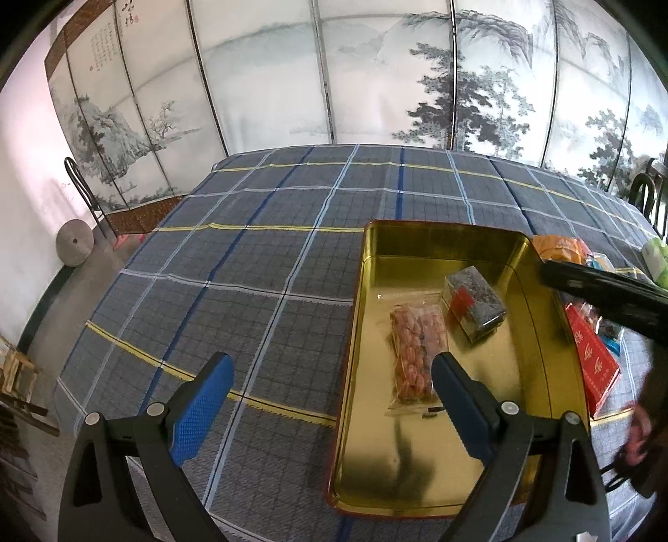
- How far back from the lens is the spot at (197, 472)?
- Roughly 5.6 inches.
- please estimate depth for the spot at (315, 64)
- Looks like 28.0 inches.
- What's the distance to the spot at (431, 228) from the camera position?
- 9.3 inches, roughly.
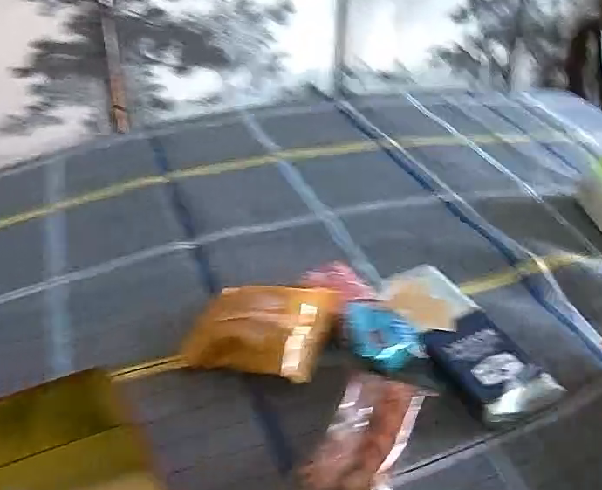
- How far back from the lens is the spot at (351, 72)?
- Roughly 47.6 inches.
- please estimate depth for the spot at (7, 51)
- Looks like 32.3 inches.
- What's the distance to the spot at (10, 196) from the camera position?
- 18.2 inches, roughly.
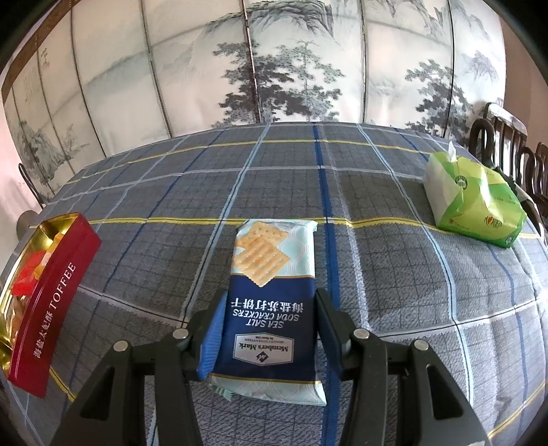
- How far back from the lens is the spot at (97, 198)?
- Roughly 12.1 inches.
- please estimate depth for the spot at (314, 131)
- Looks like 14.8 inches.
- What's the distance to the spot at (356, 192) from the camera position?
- 8.6 inches, roughly.
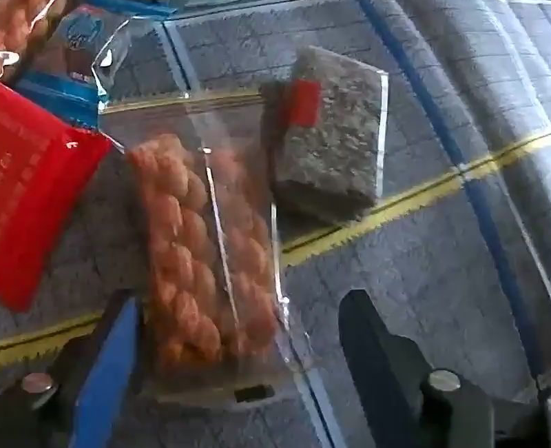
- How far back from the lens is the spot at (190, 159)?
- Roughly 5.0 inches.
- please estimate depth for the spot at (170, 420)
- Looks like 4.7 inches.
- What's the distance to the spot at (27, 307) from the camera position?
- 4.6 inches, roughly.
